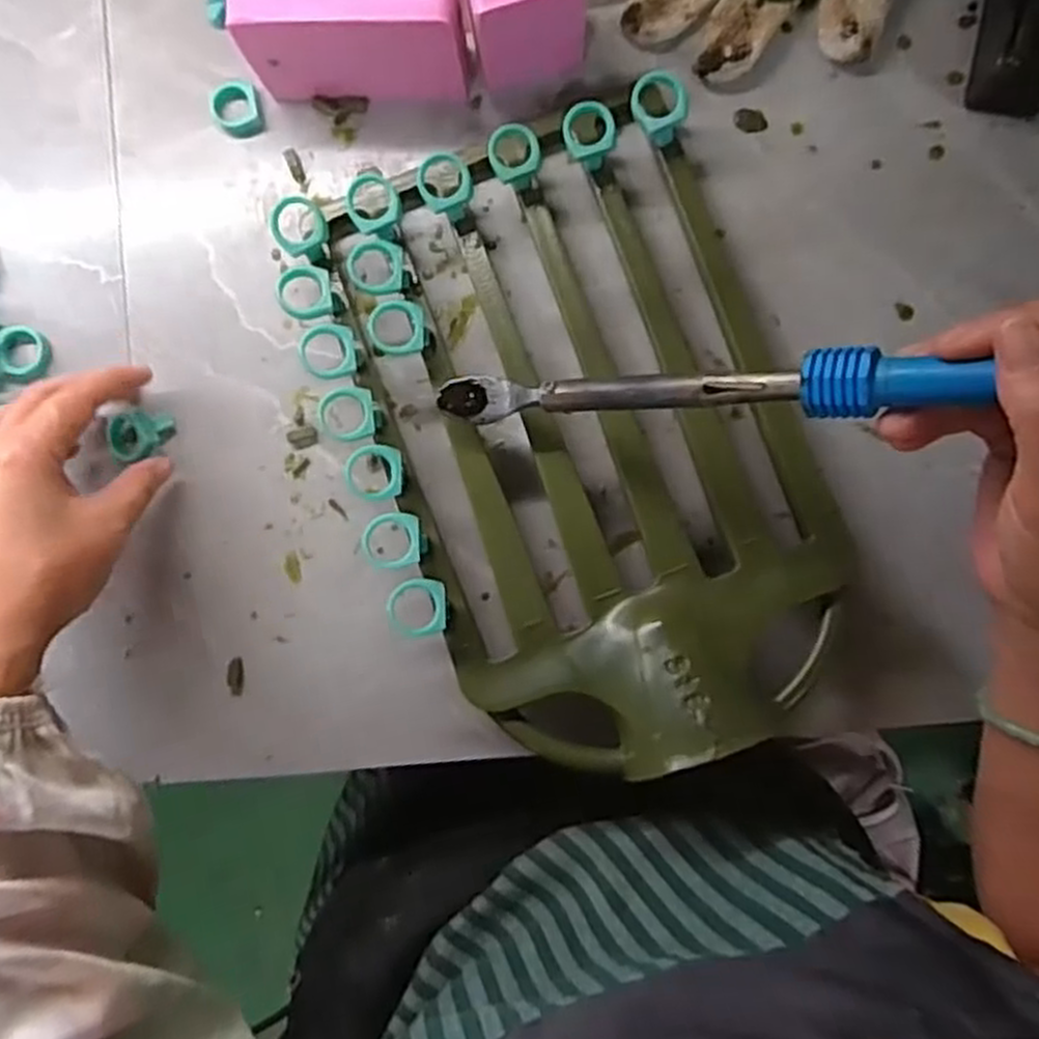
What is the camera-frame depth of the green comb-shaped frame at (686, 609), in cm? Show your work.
Edges: (492, 132), (722, 760)
Real span parallel to the image plane ≈ 32.7 cm
Span in pixels = √((722 − 492)² + (760 − 132)²) = 669 px
Focal length ≈ 820 px
Depth = focal length × real span / span in pixels = 820 × 32.7 / 669 = 40.1 cm
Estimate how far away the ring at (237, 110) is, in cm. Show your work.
Edges: (237, 80), (237, 139)
Real span parallel to the image plane ≈ 3.2 cm
Span in pixels = 139 − 80 = 59 px
Depth = focal length × real span / span in pixels = 820 × 3.2 / 59 = 44.5 cm
